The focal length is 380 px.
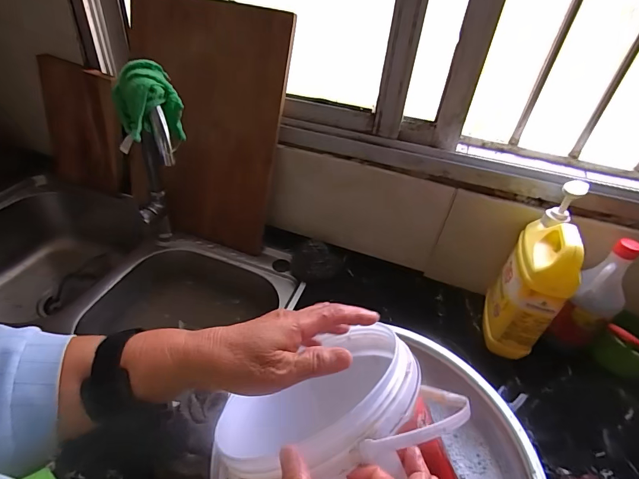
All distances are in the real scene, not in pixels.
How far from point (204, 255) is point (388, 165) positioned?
1.397ft

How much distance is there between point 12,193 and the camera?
0.89m

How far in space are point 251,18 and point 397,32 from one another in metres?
0.24

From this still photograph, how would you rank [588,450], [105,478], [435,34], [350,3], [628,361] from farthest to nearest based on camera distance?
1. [350,3]
2. [435,34]
3. [628,361]
4. [588,450]
5. [105,478]

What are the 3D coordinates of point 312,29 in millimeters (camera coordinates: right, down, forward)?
(-24, -727, 1319)

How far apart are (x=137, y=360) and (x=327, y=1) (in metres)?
1.22

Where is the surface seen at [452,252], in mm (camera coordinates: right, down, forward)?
(259, 25, 753)

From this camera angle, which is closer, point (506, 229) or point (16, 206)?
point (506, 229)

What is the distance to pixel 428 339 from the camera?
1.772 feet

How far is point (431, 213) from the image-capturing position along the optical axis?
724mm

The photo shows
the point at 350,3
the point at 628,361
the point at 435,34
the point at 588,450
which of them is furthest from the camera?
the point at 350,3

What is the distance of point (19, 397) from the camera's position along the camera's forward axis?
255 mm

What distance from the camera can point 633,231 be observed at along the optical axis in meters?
0.63

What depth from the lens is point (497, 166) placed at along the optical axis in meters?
0.67

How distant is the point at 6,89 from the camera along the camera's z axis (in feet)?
2.96

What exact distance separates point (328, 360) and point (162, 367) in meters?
0.12

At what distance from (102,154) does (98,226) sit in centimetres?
18.7

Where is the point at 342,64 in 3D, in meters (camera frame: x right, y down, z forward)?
(0.087, -0.666, 1.450)

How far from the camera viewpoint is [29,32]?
811 millimetres

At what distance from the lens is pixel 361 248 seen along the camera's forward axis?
2.682 ft

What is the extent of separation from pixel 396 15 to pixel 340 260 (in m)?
0.46

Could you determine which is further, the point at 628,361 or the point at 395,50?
the point at 628,361

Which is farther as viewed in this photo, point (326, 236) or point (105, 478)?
point (326, 236)
